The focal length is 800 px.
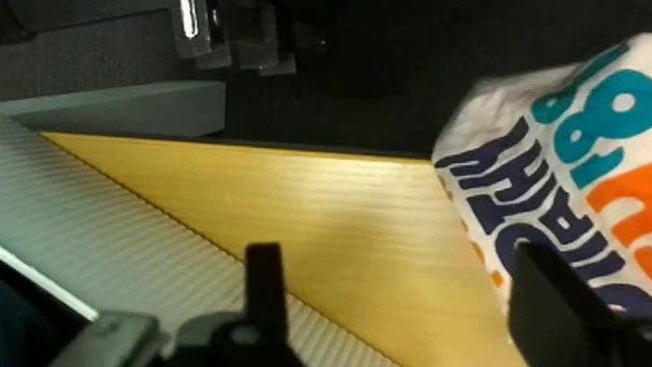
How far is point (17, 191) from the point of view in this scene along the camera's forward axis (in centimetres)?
40.4

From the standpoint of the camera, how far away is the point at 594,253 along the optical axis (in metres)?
0.39

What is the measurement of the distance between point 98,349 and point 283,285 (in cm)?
4.0

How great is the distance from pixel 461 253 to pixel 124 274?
19.2 cm

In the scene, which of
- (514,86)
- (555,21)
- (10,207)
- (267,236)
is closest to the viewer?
(10,207)

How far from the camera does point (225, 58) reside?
14.60 inches

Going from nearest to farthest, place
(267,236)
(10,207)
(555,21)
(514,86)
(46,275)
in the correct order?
(46,275)
(10,207)
(514,86)
(267,236)
(555,21)

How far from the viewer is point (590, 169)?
397 millimetres

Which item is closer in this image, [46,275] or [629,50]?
[46,275]

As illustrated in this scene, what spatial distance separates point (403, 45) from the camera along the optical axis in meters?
1.20

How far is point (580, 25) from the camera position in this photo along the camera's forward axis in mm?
1129

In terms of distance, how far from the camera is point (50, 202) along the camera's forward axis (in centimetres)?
41.6

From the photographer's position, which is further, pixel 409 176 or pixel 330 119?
pixel 330 119

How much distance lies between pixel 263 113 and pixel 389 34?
0.744ft

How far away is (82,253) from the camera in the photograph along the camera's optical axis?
38.5cm

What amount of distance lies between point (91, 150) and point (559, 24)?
0.80 metres

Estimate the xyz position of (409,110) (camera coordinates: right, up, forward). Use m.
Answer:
(0.122, 0.108, 1.201)

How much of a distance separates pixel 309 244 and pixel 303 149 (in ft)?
0.19

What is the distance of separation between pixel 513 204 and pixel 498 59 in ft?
2.53

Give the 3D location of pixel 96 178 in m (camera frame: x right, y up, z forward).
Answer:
(-0.143, 0.003, 0.488)

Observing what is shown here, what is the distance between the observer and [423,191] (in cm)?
46.4

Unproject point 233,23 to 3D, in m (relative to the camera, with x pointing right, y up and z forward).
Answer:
(-0.048, 0.081, 0.407)

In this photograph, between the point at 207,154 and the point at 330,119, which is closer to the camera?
the point at 207,154
